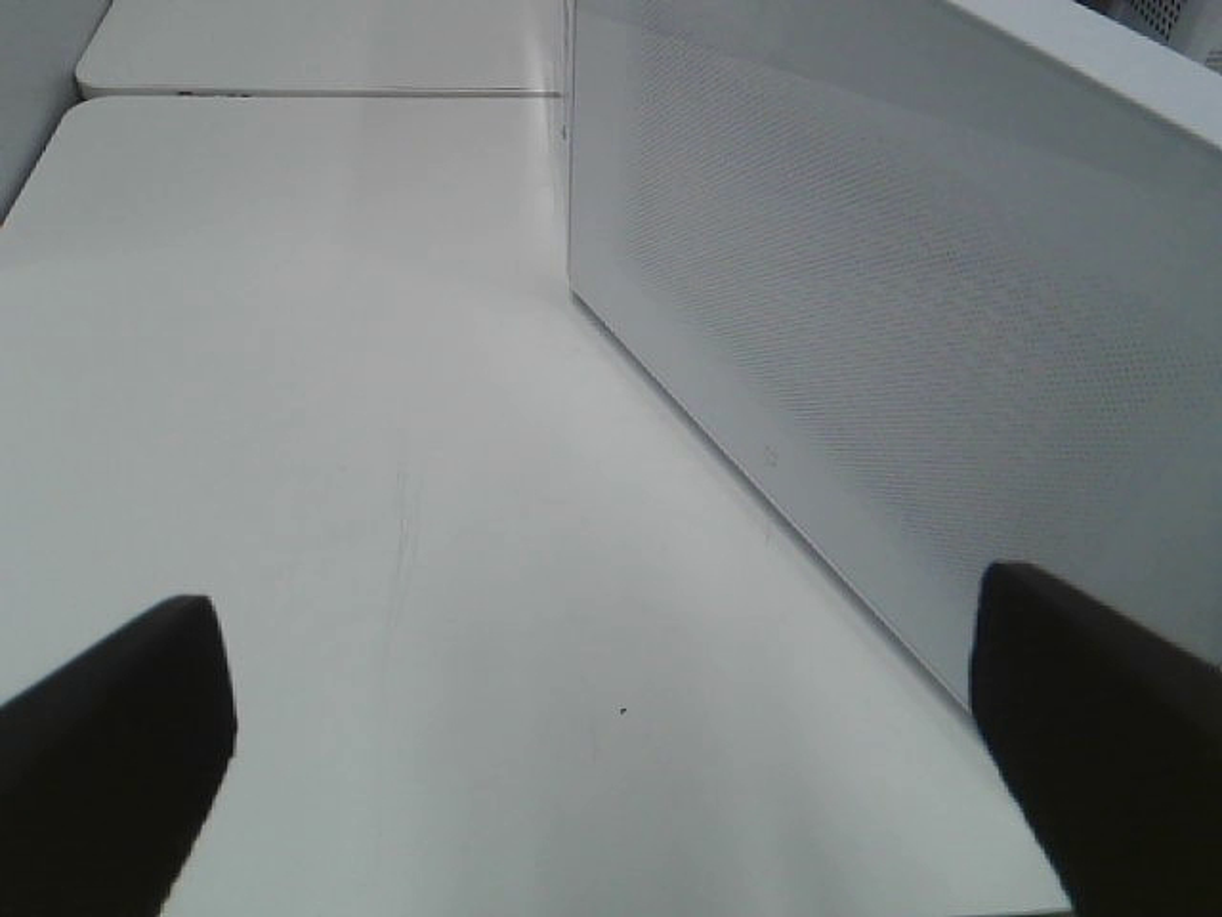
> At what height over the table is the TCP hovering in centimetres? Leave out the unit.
25.3
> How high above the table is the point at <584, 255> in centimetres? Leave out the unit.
3.7
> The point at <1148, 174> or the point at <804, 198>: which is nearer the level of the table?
point at <804, 198>
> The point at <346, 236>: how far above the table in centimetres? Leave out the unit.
0.0
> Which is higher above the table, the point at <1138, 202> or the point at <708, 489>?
point at <1138, 202>
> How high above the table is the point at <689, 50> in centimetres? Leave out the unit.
18.6
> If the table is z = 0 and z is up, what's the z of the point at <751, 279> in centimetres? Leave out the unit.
11.1
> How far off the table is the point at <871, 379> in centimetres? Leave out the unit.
11.3
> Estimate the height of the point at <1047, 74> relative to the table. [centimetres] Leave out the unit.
24.4
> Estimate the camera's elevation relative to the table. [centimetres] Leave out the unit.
36.3
